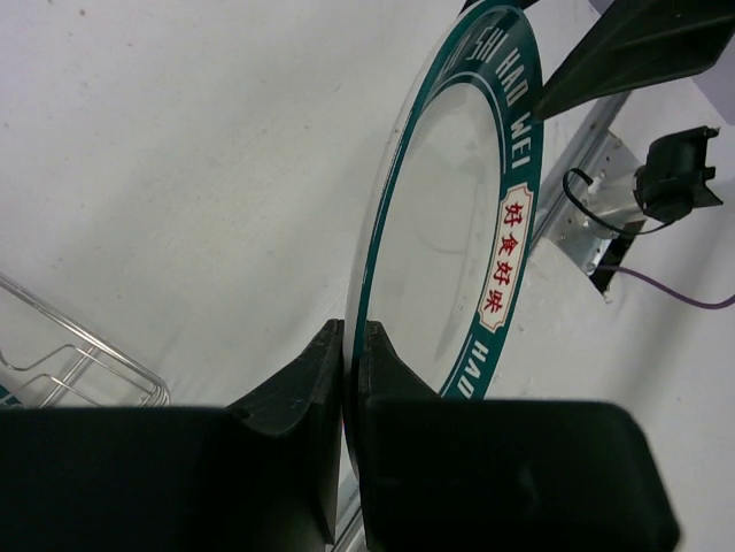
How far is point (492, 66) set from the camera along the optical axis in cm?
17.9

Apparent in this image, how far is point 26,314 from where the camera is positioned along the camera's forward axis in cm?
38.0

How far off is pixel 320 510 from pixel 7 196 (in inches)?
17.45

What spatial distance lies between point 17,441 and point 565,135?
682mm

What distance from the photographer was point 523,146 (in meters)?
0.23

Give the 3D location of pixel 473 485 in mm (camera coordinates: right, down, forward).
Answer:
(7, 14, 31)

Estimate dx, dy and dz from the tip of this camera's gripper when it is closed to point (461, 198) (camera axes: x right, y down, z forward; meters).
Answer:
(0.051, -0.058, 0.072)

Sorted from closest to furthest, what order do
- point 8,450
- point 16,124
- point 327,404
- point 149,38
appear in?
point 8,450 < point 327,404 < point 16,124 < point 149,38

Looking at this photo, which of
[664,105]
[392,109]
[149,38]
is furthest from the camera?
[664,105]

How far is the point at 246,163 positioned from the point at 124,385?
0.24 metres

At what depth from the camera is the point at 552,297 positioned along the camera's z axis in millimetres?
572

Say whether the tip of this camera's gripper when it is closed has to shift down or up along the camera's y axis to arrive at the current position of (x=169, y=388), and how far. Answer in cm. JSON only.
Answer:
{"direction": "down", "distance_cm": 8.2}

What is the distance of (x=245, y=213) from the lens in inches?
17.78

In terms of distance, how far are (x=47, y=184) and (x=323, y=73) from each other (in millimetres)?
292

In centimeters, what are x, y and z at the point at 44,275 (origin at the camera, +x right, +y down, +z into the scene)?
(-28.5, -0.6, 38.7)

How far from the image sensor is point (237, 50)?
46.1 cm

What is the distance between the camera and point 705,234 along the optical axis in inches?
27.17

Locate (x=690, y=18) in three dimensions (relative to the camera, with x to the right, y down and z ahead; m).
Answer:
(0.124, -0.102, 0.172)

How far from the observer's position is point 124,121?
16.51 inches

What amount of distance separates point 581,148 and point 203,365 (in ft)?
1.83

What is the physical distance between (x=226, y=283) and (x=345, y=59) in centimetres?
28.3

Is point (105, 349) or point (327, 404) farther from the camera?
point (105, 349)

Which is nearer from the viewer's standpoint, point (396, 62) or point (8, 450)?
point (8, 450)

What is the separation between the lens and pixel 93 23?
0.42m

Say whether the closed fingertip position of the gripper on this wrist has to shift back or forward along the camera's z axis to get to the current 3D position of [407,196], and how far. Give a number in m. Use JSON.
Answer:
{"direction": "forward", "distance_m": 0.035}

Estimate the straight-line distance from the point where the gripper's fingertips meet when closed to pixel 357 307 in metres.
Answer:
0.03
